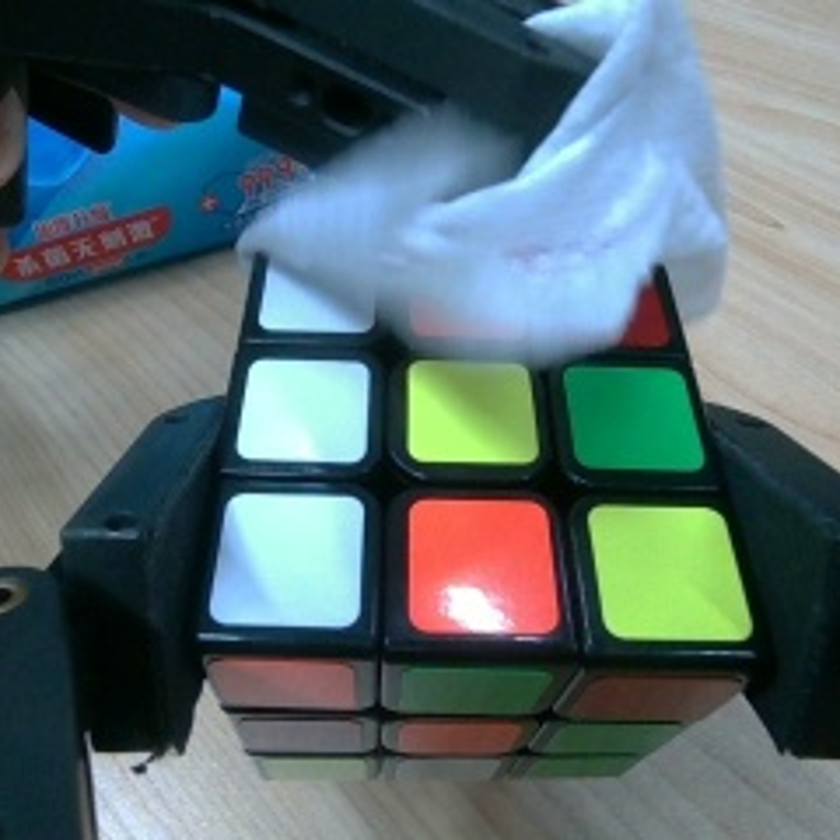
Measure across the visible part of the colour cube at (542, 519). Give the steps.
Real size ~ 5.6 cm
Opposite edges: (215, 519), (733, 519)
Size in the image = 733 - 215 = 518 px
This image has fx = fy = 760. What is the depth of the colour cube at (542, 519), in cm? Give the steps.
Distance from the camera = focal length * real size / size in the image = 760 * 5.6 / 518 = 8.2 cm
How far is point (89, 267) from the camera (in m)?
0.26
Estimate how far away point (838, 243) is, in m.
0.26
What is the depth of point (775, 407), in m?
0.22
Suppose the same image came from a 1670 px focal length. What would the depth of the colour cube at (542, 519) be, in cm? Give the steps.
Distance from the camera = focal length * real size / size in the image = 1670 * 5.6 / 518 = 18.1 cm
